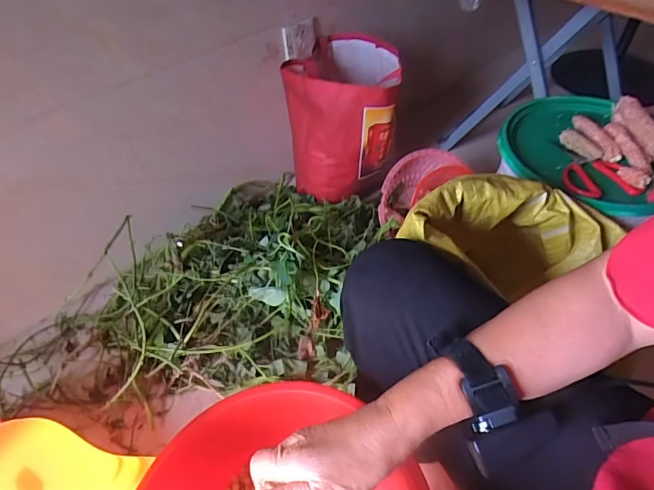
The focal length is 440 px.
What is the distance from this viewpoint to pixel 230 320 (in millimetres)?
918

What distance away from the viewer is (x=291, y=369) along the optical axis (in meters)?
0.80

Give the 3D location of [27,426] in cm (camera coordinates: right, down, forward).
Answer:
(-23.9, 14.5, 36.4)

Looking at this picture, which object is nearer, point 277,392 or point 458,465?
point 458,465

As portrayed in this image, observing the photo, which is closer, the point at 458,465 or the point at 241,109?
the point at 458,465

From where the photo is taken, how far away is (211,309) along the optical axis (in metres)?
0.93

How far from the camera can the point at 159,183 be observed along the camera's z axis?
1.04m

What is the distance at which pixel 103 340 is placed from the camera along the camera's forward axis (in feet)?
3.01

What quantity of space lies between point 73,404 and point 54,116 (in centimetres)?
53.9

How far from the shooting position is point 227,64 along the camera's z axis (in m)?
0.92

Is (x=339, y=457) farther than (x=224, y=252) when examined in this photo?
No

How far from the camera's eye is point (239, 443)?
0.47 m

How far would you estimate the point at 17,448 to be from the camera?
34.9 centimetres

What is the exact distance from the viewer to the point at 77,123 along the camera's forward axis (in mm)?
879

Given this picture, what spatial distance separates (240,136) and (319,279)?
48.9 cm

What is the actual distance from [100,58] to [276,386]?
0.72 metres

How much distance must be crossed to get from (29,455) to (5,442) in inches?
0.91

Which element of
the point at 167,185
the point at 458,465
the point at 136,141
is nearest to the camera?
the point at 458,465

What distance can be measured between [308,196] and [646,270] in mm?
924

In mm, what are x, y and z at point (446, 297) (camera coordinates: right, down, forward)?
(115, 50, 414)

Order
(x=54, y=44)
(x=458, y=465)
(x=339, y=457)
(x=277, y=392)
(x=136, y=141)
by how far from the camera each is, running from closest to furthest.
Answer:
(x=339, y=457) → (x=458, y=465) → (x=277, y=392) → (x=54, y=44) → (x=136, y=141)

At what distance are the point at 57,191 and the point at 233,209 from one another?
0.38 metres

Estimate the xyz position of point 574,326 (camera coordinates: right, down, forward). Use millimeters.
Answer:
(190, 62, 324)
